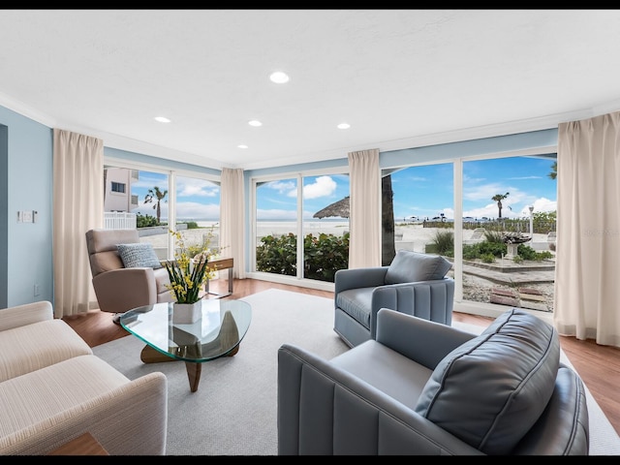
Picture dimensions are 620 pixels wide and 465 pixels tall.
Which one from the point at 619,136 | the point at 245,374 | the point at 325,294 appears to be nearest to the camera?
the point at 245,374

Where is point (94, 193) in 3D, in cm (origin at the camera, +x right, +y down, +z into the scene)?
(-275, -50, 356)

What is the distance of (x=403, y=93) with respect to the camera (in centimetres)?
242

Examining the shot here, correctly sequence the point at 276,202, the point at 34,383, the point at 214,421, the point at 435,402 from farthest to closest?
the point at 276,202 > the point at 214,421 > the point at 34,383 > the point at 435,402

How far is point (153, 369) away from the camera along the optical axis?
84.0 inches

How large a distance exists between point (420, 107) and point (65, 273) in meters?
4.38

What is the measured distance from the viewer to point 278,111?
2852 mm

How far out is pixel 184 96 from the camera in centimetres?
248

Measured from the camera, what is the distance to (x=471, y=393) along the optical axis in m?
0.73

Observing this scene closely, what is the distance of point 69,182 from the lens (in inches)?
132

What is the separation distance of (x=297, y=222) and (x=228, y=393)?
3.55 metres

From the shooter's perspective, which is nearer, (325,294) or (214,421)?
(214,421)

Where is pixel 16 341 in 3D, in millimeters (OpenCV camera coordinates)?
(-1661, 618, 1581)

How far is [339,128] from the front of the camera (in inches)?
133

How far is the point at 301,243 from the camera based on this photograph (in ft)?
16.8

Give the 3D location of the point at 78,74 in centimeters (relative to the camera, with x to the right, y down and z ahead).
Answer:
(-175, -120, 212)

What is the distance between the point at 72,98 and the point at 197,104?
3.65ft

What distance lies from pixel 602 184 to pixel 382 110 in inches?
89.4

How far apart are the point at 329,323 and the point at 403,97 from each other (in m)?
2.41

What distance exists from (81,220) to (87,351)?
254 centimetres

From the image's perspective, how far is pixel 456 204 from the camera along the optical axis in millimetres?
3666

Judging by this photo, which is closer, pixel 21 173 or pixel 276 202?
pixel 21 173

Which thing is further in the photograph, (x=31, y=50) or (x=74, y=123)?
(x=74, y=123)
